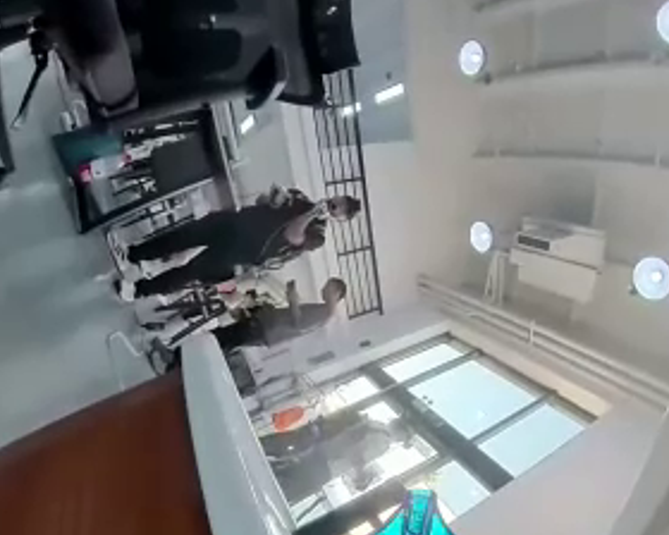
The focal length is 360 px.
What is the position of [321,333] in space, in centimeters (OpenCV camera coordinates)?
(-26.5, 121.3, 684.9)

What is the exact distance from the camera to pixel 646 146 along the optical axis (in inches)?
168.66

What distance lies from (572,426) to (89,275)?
17.260ft

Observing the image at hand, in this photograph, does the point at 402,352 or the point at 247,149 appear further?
the point at 247,149

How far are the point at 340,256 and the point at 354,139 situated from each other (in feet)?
6.899

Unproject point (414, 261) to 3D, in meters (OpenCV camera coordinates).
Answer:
(1.618, -0.161, 7.501)

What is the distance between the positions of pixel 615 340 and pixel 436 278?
387.3 centimetres

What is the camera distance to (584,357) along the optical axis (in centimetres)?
432.5

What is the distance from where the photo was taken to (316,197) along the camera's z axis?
20.469 ft

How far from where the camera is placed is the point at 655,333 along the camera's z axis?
406.8cm

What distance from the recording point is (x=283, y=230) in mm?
2478

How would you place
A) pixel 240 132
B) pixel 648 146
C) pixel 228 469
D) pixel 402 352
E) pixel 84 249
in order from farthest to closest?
pixel 240 132 → pixel 402 352 → pixel 648 146 → pixel 84 249 → pixel 228 469

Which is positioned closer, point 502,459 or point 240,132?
point 502,459

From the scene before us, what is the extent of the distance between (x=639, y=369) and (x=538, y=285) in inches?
83.36

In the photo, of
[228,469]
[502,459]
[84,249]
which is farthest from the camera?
[502,459]

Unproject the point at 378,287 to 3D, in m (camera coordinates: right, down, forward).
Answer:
(0.874, 0.387, 7.365)

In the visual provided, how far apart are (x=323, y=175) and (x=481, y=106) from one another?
3.498m

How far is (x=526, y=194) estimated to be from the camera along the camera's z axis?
6.379 meters

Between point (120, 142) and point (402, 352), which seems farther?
point (402, 352)

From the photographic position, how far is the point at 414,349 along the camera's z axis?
6.459 metres

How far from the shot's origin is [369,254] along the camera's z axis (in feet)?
23.389

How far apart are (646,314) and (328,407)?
16.682 feet

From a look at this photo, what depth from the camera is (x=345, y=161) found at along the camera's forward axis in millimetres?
6688
